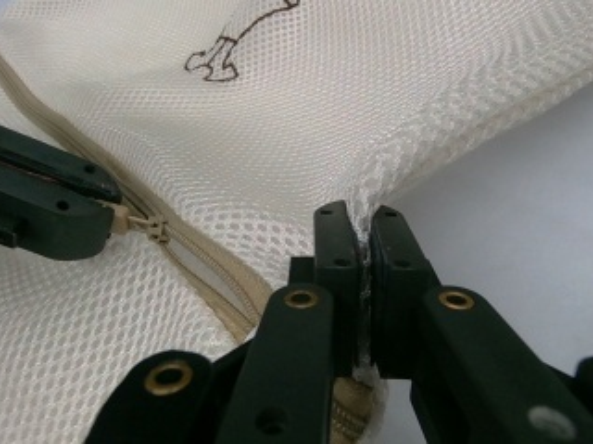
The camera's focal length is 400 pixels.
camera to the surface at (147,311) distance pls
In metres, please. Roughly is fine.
About 0.11 m from the camera.

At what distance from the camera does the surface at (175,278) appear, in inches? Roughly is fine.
Around 5 in.

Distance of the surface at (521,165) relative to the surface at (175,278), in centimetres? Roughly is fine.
Straight line: 14 cm.

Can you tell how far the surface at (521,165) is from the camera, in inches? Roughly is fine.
Roughly 6 in from the viewpoint.

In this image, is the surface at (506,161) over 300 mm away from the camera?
Nope.

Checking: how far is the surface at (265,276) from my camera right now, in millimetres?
Close to 104 mm.

